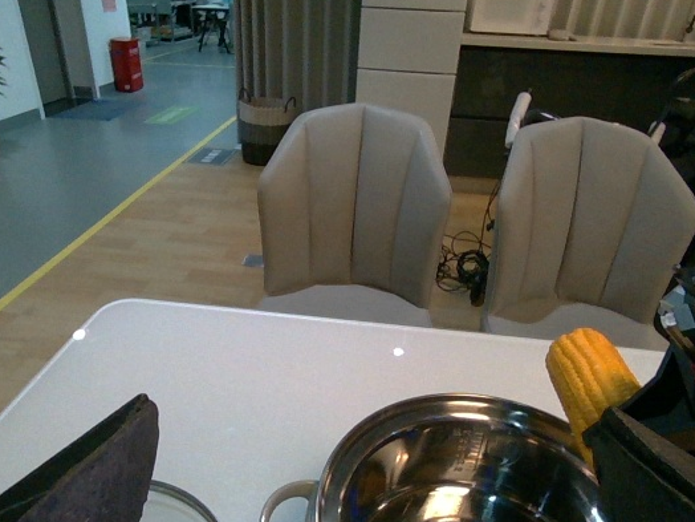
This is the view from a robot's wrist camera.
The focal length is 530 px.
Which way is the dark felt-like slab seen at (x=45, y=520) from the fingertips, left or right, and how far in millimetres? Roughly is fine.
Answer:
Left by 45 millimetres.
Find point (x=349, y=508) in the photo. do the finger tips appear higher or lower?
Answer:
Higher.
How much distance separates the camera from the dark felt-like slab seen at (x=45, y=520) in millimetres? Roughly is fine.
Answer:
68 millimetres.
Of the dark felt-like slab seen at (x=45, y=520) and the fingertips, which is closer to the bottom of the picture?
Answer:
The dark felt-like slab seen at (x=45, y=520).
